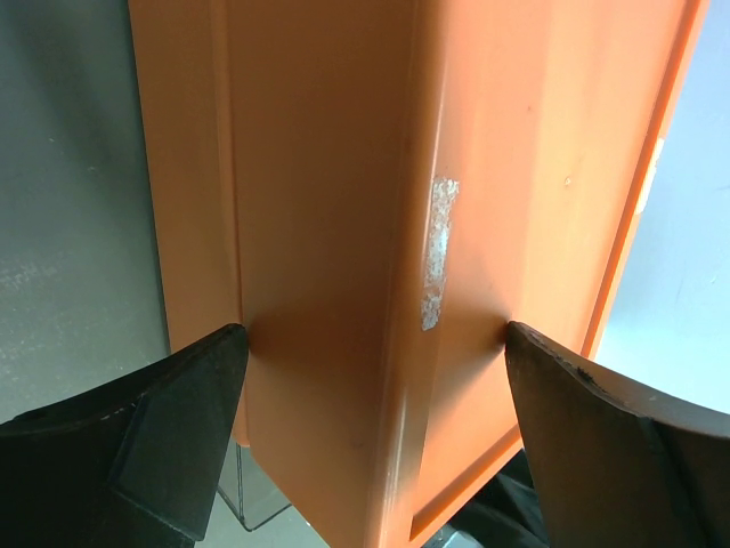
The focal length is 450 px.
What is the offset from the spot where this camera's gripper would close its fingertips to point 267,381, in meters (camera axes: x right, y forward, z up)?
(-0.035, -0.003, -0.016)

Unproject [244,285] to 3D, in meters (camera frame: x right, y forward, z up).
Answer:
(-0.040, 0.140, -0.004)

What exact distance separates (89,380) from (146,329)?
32 millimetres

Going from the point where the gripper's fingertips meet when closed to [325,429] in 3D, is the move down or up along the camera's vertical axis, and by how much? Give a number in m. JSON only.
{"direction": "down", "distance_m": 0.025}

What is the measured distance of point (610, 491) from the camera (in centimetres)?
7.8

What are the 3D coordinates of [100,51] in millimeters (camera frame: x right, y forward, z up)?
(-99, 161, 81)

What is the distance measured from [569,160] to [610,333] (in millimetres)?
733

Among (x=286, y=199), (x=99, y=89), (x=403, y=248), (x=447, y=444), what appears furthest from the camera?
(x=99, y=89)

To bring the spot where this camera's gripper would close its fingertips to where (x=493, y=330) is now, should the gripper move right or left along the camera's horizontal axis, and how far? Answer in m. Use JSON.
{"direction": "right", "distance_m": 0.035}

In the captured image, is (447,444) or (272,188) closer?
(272,188)

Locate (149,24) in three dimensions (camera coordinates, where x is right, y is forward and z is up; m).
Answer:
(-0.072, 0.144, 0.082)

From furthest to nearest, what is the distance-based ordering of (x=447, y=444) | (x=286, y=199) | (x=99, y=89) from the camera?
(x=99, y=89) > (x=447, y=444) > (x=286, y=199)

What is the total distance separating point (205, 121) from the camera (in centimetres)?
13.1

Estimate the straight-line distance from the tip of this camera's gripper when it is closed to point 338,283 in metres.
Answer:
0.046

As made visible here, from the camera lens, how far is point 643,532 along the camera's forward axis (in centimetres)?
7.1

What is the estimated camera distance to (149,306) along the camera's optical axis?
20.7 cm

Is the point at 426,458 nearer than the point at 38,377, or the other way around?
the point at 426,458

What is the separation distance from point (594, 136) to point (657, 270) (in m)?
0.623

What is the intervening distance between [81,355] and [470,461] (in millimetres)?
168

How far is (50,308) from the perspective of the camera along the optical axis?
0.584 feet

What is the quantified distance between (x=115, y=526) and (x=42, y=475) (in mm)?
25

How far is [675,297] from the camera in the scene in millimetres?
651

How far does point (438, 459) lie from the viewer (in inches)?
5.33

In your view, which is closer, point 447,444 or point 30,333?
point 447,444

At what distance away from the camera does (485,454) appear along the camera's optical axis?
16.5 cm

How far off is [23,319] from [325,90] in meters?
0.159

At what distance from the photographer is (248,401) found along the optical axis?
0.161 metres
